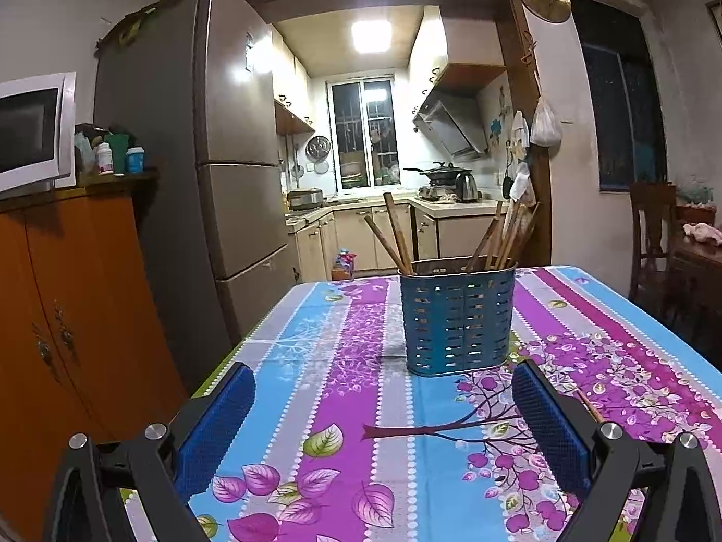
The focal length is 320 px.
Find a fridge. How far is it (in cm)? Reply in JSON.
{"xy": [184, 84], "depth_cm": 73.4}
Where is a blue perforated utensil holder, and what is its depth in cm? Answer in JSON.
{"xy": [456, 315], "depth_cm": 39.3}
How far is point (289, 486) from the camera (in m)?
0.252
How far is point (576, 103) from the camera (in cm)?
135.1
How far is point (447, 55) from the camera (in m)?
1.572
